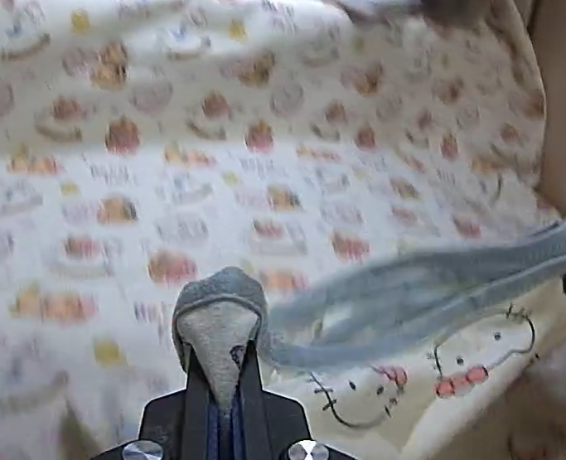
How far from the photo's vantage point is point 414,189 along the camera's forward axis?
477 mm

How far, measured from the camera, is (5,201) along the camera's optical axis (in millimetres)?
324

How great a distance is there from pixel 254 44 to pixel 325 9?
7.9 cm

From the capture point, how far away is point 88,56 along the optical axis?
349 millimetres

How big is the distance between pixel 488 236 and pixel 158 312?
0.980 feet

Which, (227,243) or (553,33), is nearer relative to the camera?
(227,243)

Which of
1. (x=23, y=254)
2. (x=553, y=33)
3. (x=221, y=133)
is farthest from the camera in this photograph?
(x=553, y=33)

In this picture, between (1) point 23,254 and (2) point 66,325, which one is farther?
(1) point 23,254

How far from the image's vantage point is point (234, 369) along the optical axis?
3.98 inches

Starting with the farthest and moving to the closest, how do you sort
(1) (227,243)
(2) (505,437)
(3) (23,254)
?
1. (1) (227,243)
2. (3) (23,254)
3. (2) (505,437)

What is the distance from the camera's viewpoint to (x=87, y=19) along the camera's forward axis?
0.33 metres

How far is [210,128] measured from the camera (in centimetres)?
45.0

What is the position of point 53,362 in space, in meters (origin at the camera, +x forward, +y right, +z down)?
(0.222, -0.109, 0.065)

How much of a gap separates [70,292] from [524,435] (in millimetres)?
266

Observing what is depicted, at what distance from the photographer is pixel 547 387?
27.7 centimetres

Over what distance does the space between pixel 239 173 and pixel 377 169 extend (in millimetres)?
147

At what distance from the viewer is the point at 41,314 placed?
246 millimetres

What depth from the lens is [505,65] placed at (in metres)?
0.58

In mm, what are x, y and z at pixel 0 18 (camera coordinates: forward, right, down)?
(296, -195, -150)

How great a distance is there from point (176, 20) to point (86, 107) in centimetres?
10.0

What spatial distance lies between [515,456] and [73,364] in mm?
230

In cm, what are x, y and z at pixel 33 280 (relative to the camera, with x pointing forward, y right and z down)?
(26.7, -14.2, 3.0)

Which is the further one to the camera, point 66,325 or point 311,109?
point 311,109
